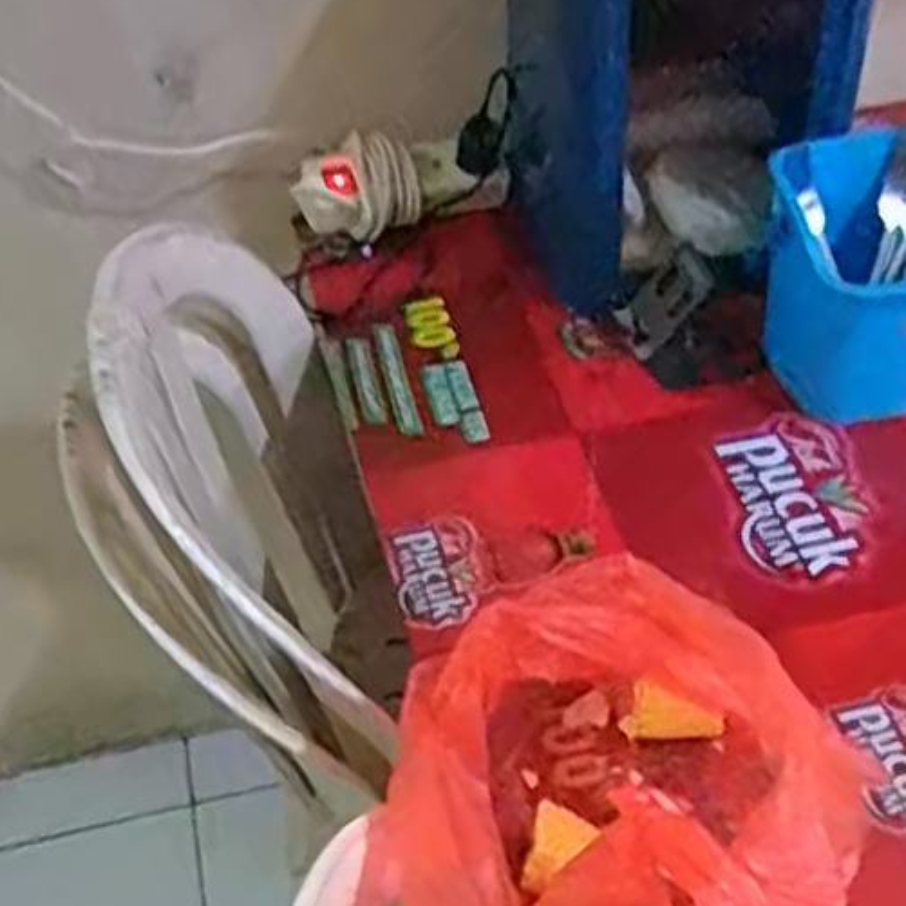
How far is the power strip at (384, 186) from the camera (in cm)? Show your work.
Endpoints: (303, 221), (457, 139)
Actual span: about 14.9 cm
Apparent span = sqrt((457 - 303)^2 + (221 - 139)^2) = 174 px
Focal length: about 1240 px
Distance from the camera = focal length * actual span / apparent span = 1240 * 14.9 / 174 = 106.2 cm
